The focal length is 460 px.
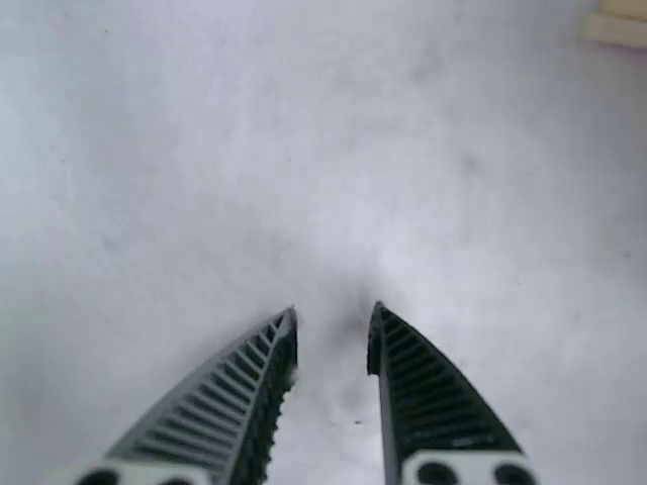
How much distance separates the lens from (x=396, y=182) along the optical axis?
133 mm

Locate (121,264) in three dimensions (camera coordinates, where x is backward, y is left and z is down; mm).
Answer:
(-150, 66, 6)

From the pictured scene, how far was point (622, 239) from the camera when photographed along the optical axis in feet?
0.412

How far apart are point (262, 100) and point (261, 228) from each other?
39mm

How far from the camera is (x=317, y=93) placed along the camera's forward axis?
134 mm

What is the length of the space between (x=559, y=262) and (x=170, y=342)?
0.121 meters

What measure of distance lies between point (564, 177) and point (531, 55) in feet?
0.113

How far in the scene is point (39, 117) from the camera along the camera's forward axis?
0.149 meters

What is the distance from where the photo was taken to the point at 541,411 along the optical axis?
0.438ft

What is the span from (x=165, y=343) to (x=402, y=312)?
7.8 cm

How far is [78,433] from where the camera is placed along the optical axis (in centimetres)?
16.0

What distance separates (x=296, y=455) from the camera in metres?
0.147

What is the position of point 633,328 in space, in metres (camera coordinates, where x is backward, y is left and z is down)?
(-0.128, -0.087, 0.024)

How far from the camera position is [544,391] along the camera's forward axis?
0.133 metres

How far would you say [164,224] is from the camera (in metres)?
0.146

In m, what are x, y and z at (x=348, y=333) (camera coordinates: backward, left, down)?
(-0.140, -0.008, 0.027)

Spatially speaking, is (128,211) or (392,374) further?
(128,211)

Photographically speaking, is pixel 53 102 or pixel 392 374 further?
pixel 53 102

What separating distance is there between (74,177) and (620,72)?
6.45 inches

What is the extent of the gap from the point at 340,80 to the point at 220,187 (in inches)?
1.90
